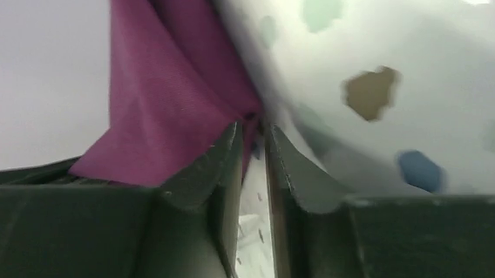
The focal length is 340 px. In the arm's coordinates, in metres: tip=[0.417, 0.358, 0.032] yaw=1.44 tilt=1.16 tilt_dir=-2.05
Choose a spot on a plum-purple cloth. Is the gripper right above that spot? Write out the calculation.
Plum-purple cloth: pixel (180, 84)
Going straight down, the gripper lands at: (289, 119)
Offset right in the image: about -0.031 m
Offset up in the image: about 0.012 m
Image right, in the arm's axes = (cos(yaw), sin(yaw)) = (cos(1.44), sin(1.44)) = (0.130, 0.991)
Image up, in the arm's axes = (-sin(yaw), cos(yaw)) = (-0.991, 0.130)
Move = offset right * image right + offset up * image up = -0.031 * (0.130, 0.991) + 0.012 * (-0.991, 0.130) = (-0.016, -0.029) m
Goal = tip + move = (0.417, 0.358) + (-0.016, -0.029) = (0.401, 0.329) m
Distance to move = sqrt((-0.016)^2 + (-0.029)^2) = 0.033 m
Lined up (within 0.02 m)? 0.033 >= 0.02, so no
